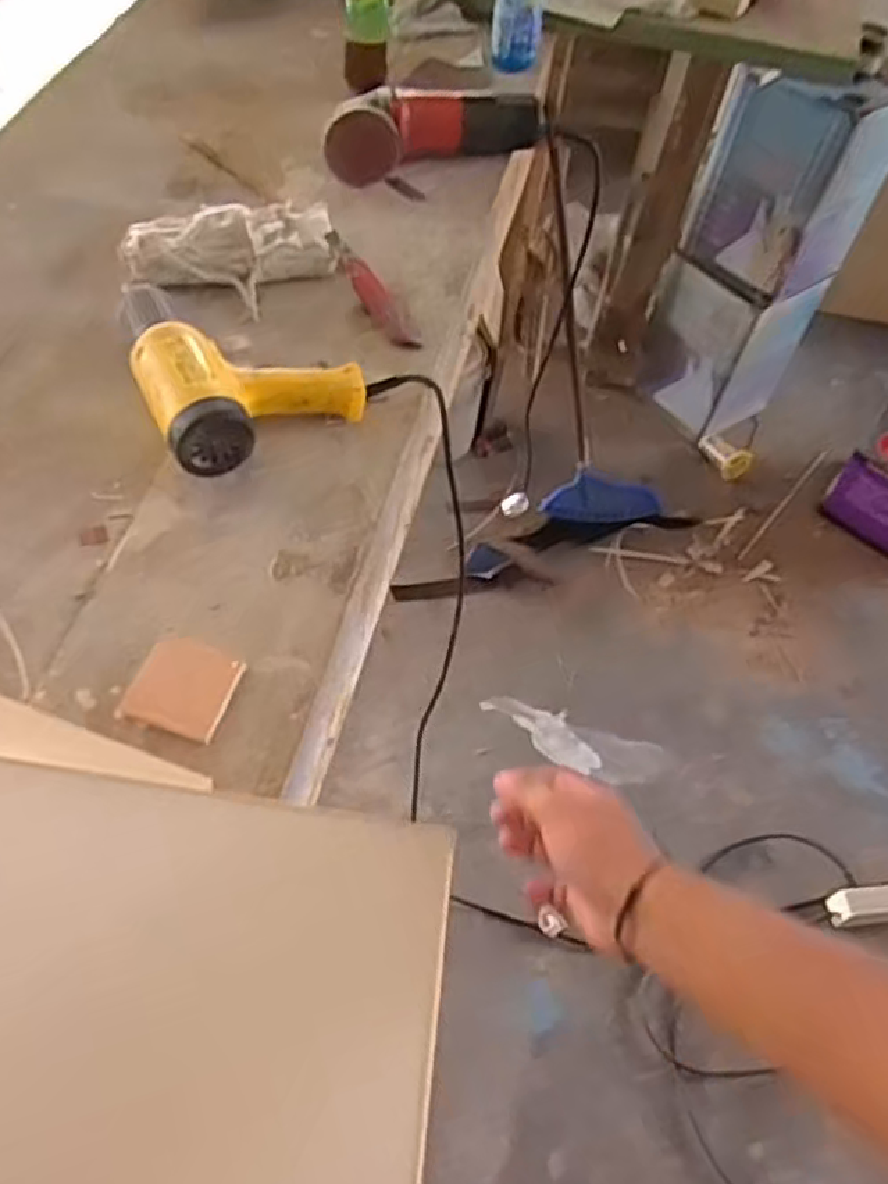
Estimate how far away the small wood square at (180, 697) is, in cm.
66.4
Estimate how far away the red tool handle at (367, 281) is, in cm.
92.3
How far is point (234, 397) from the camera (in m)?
0.794
